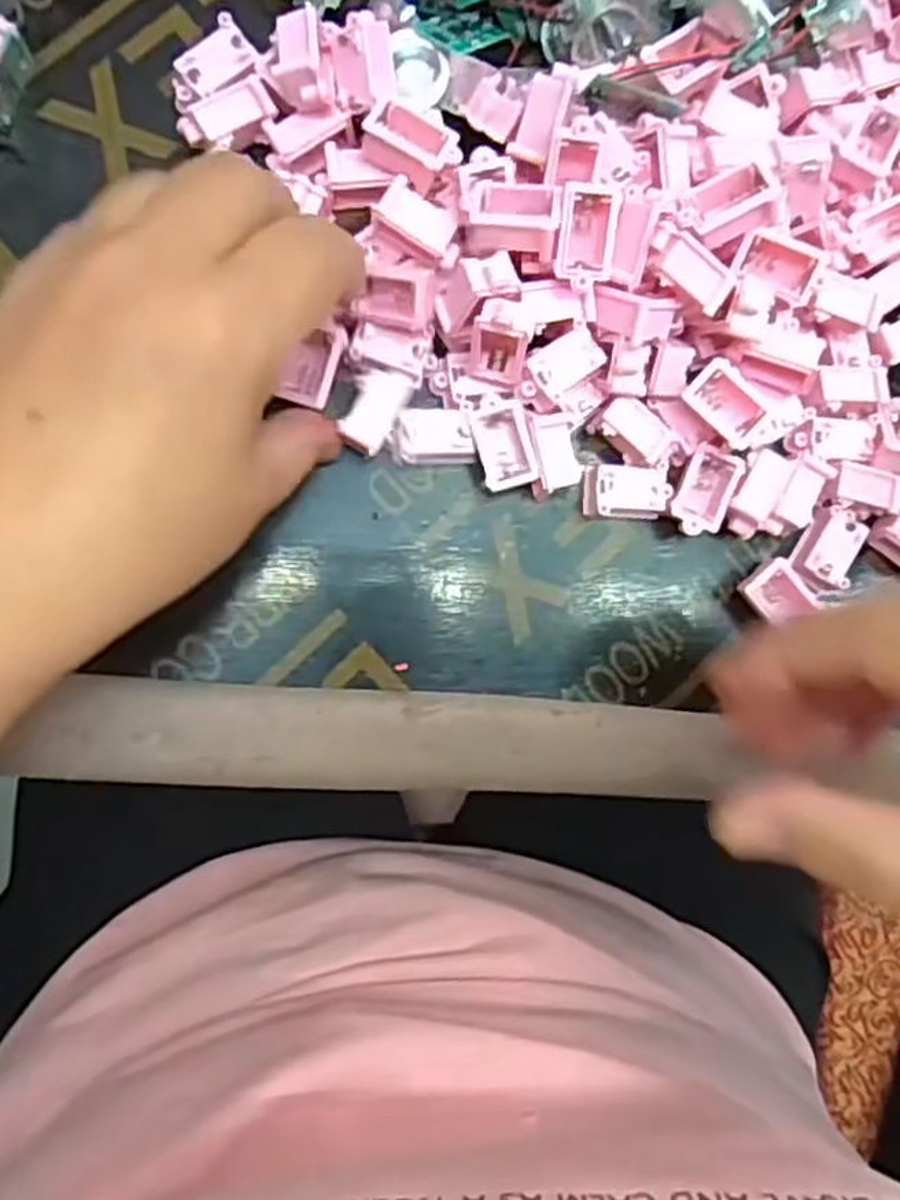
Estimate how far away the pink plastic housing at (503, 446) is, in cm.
30.7
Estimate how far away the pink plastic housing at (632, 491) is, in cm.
31.3
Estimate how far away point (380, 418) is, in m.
0.29
